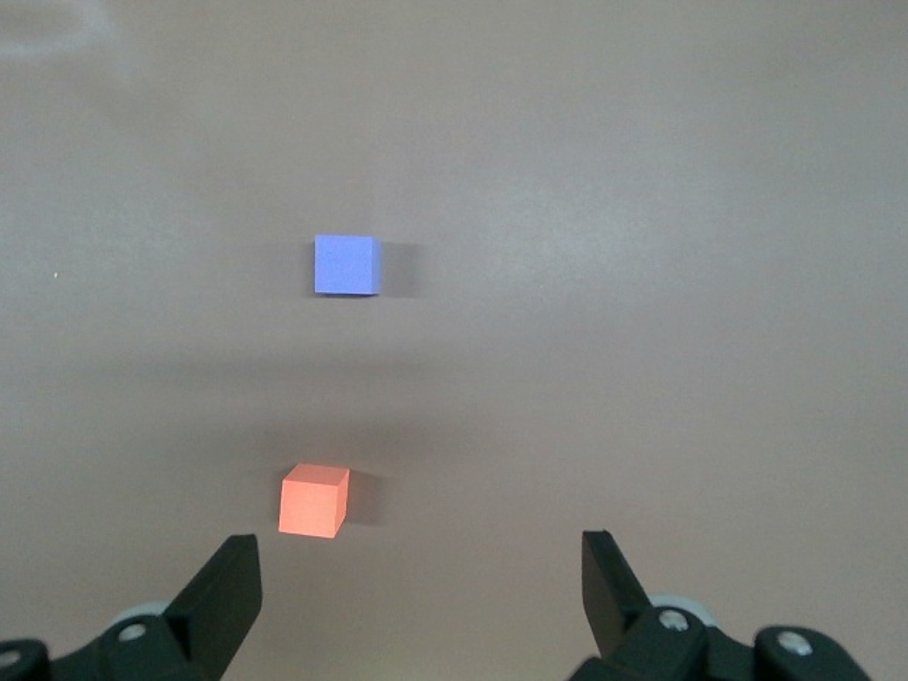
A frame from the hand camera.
Q1. is the orange block near (314, 490) thinner than 10 cm across
Reply YES or NO.
A1. YES

Q2. How broad is the blue block near (348, 261) (cm)?
A2. Close to 6.7 cm.

